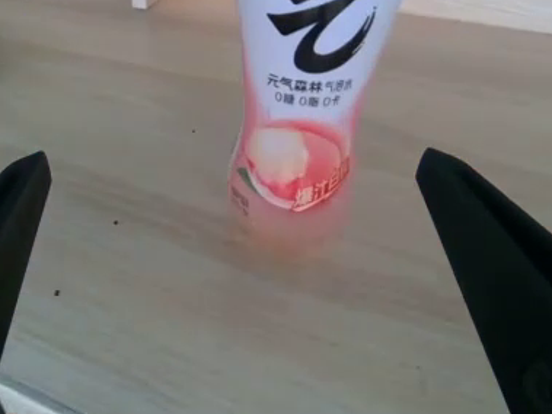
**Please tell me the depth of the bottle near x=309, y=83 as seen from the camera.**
It's roughly 181 millimetres from the lens.

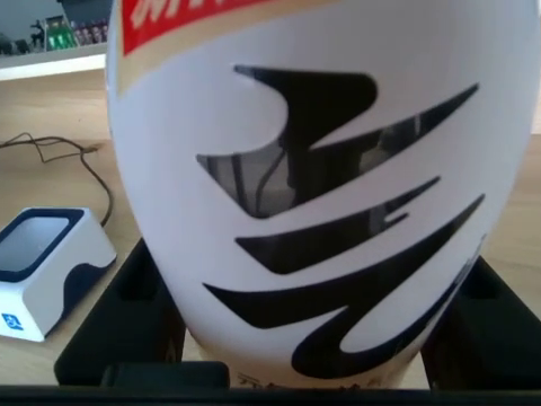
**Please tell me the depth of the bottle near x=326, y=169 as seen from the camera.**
It's roughly 53 millimetres from the lens.

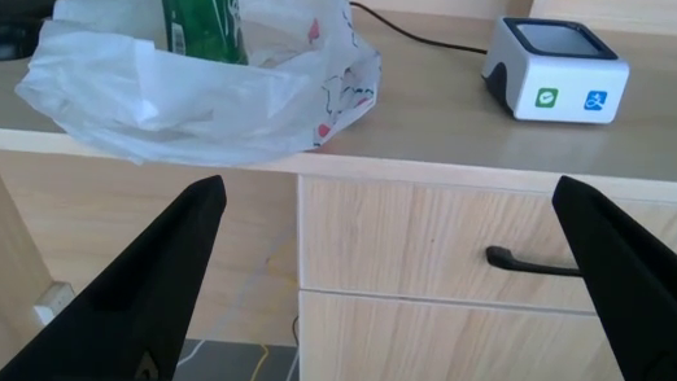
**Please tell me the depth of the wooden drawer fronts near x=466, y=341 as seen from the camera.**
It's roughly 440 millimetres from the lens.

